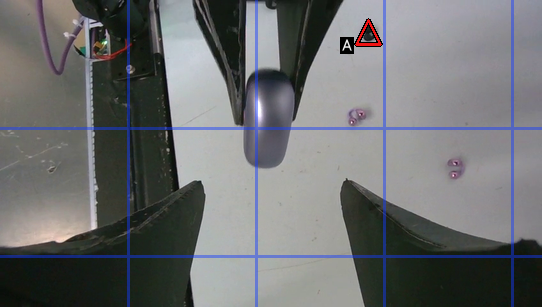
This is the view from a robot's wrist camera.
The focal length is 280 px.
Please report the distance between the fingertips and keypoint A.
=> 0.413 metres
